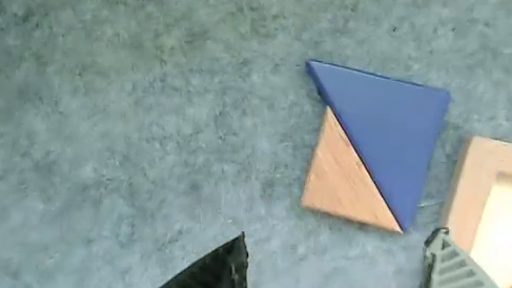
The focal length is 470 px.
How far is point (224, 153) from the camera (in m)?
0.168
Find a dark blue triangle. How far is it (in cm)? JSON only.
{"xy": [390, 118], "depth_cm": 15.0}
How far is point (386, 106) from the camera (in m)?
0.150
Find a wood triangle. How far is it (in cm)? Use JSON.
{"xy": [341, 188], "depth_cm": 15.5}
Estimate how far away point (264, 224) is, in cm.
16.8
